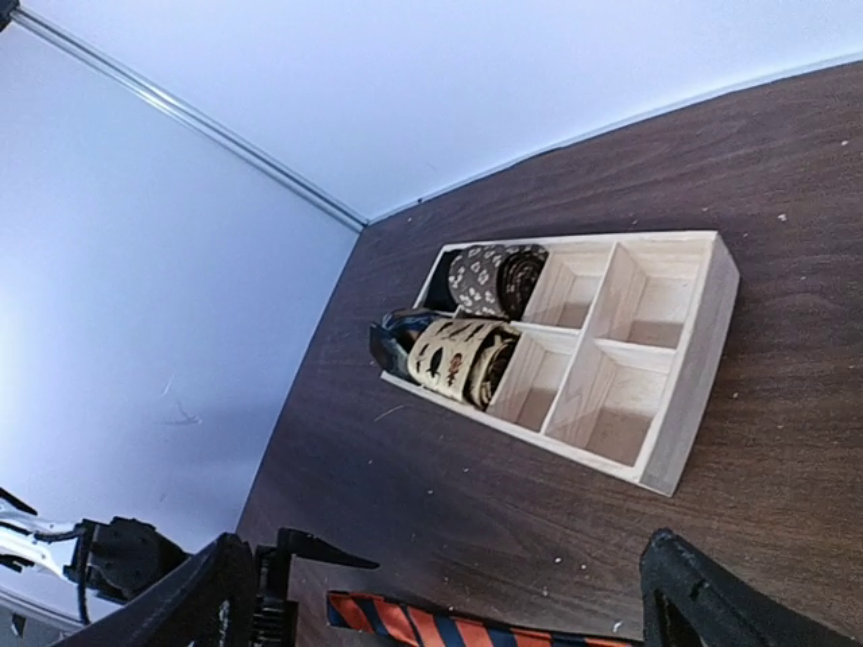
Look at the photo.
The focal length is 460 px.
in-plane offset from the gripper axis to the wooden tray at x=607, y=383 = 0.120 m to the right, then 0.081 m down
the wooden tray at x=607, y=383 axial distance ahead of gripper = 0.208 m
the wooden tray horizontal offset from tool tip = 0.120 m to the right
